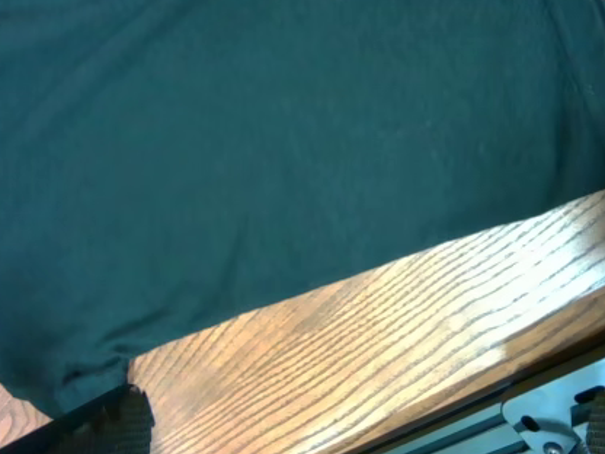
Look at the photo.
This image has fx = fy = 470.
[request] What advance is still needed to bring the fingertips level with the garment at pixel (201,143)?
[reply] 20.0 centimeters
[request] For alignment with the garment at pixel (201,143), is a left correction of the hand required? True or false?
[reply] true
